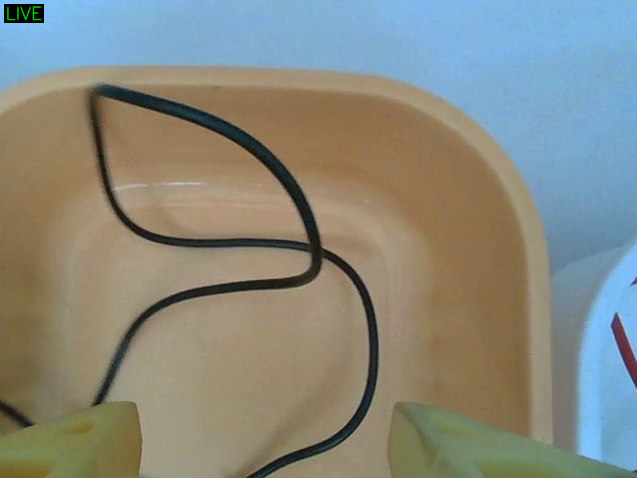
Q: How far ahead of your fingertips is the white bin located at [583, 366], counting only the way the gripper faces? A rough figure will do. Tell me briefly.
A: Something like 22 mm.
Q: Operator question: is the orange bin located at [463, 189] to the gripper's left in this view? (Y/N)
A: N
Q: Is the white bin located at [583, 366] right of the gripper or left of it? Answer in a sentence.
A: I'd say right.
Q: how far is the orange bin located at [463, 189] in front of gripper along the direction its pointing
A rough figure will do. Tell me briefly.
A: Still 57 mm.
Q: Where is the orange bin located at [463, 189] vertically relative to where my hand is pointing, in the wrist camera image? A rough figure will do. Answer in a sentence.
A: I'd say 28 mm up.
